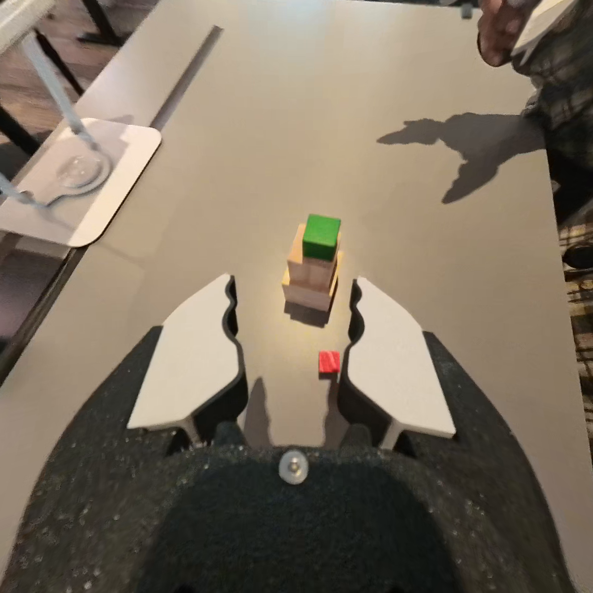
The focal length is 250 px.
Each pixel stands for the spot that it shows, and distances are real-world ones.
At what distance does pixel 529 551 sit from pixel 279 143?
1.456 feet

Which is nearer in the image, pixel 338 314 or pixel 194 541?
pixel 194 541

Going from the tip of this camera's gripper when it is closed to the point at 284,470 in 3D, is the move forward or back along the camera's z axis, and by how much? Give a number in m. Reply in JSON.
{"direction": "back", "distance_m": 0.094}

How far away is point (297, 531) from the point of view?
0.136 ft

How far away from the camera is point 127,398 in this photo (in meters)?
0.07

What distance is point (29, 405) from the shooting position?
258mm

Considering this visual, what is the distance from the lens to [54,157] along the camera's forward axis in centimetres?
38.1

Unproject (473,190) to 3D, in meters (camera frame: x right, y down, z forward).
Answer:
(0.240, -0.144, 0.337)

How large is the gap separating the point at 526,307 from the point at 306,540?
1.138 feet

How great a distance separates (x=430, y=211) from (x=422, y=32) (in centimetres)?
42.0

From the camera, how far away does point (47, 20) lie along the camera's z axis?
1.99m

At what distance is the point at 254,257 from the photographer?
312mm

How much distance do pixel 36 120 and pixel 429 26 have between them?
89.29 inches

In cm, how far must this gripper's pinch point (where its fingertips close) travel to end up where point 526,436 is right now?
27.1

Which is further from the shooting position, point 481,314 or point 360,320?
point 481,314

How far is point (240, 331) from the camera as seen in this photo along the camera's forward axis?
0.28m

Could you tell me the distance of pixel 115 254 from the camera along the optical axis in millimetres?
320

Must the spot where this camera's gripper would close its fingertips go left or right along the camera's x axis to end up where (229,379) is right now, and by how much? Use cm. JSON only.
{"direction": "left", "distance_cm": 1.8}

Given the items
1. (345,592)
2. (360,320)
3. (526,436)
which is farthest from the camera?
(526,436)

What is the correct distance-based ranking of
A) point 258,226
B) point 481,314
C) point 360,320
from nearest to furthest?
1. point 360,320
2. point 481,314
3. point 258,226

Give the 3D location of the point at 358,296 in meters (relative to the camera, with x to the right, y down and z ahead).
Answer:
(0.028, 0.000, 0.114)

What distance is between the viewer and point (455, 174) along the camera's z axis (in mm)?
347

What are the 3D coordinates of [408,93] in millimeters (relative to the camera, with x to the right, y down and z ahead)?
(186, -335, 412)

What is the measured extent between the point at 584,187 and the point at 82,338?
2.507ft

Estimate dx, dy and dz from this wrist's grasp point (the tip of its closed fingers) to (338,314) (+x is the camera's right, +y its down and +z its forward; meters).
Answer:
(0.048, 0.031, 0.138)

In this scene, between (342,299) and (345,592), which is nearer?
(345,592)

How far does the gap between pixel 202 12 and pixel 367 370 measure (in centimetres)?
79.9
